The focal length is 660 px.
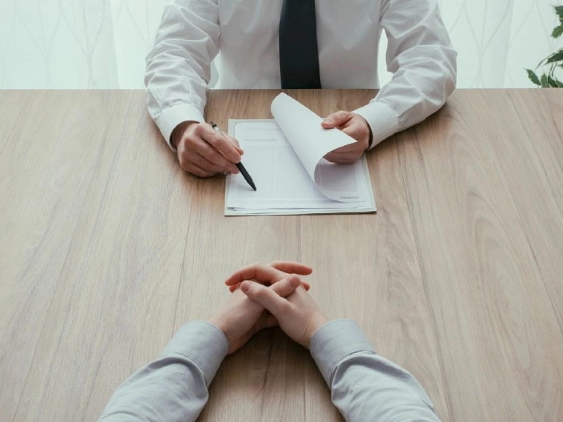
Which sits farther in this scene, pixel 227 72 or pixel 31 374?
pixel 227 72

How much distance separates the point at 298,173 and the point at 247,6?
1.63 ft

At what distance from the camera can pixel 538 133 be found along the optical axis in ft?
4.47

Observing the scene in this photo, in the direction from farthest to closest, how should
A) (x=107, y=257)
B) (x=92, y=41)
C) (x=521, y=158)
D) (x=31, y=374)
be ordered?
(x=92, y=41)
(x=521, y=158)
(x=107, y=257)
(x=31, y=374)

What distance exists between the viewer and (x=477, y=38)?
232 centimetres

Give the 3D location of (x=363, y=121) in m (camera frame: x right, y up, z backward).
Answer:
(0.16, 0.18, -1.31)

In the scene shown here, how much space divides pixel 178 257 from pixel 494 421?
545 millimetres

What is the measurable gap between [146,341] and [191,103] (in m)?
0.58

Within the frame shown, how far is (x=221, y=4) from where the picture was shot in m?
1.53

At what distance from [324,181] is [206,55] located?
0.48 m

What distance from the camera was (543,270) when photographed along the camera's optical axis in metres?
1.08

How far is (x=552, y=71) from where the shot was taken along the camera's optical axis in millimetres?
2219

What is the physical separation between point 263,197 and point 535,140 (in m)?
0.57

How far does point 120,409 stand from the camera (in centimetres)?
84

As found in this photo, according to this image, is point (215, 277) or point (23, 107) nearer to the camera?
point (215, 277)

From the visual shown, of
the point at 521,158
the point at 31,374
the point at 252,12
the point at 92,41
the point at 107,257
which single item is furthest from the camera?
the point at 92,41

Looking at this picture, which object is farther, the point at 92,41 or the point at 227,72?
the point at 92,41

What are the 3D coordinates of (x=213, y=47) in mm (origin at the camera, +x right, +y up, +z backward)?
(-159, 385, -1557)

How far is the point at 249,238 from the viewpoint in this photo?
1137 millimetres

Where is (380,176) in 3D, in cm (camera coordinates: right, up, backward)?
(19, 7, -127)

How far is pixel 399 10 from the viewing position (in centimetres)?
152

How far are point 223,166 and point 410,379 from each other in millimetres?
551

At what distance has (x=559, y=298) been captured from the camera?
3.39ft
